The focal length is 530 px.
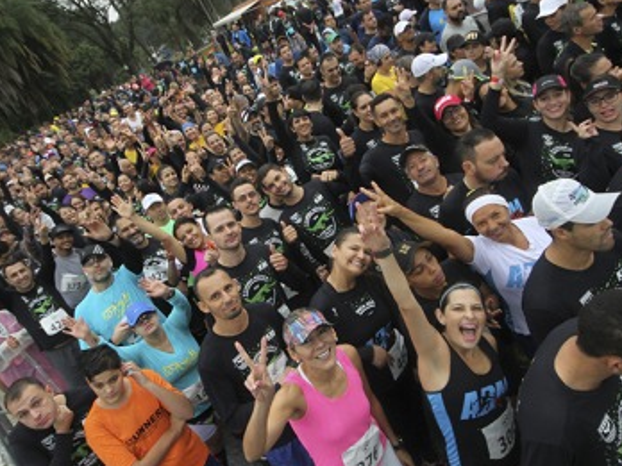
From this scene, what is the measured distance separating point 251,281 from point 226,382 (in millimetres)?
890

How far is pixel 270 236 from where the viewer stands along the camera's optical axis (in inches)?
173

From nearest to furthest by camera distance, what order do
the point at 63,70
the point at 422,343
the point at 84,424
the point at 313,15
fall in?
the point at 422,343 → the point at 84,424 → the point at 313,15 → the point at 63,70

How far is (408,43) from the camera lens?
23.6 ft

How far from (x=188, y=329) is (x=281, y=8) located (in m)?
21.5

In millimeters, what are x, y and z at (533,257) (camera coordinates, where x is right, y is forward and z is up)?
(1246, 3032, -134)

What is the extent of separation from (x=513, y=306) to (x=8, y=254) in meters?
5.66

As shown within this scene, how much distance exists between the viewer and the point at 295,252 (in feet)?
14.3

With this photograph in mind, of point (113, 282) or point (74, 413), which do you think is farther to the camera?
point (113, 282)

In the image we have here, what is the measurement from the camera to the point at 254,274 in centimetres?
397

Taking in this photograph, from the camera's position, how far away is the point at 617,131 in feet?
11.8

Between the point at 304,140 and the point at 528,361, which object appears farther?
the point at 304,140

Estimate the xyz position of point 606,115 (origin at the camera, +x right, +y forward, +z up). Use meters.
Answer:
(1.99, 3.57, 0.80)

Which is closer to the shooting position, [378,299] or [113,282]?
[378,299]

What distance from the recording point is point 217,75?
14.3 m

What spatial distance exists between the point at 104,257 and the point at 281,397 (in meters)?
2.53

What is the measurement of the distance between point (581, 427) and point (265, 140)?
5238 millimetres

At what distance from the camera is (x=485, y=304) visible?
122 inches

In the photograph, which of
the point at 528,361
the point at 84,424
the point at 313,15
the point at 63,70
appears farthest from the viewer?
the point at 63,70

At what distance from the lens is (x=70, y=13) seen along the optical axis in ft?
152

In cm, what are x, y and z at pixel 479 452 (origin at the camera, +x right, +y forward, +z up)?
(81, 265, -104)

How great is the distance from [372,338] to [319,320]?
2.56ft

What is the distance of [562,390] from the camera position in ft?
6.73
